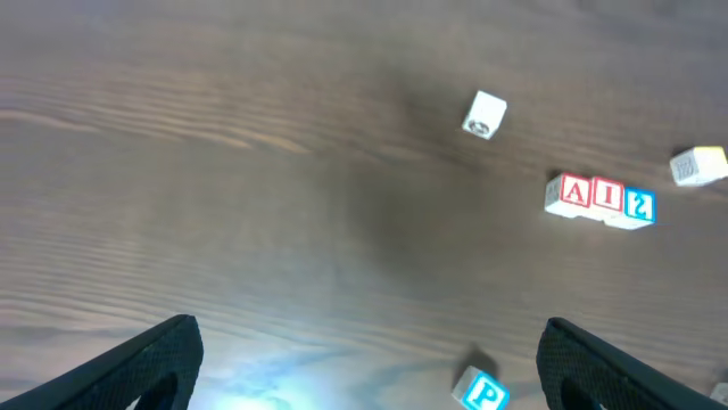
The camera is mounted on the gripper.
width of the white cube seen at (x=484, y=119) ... 0.031 metres
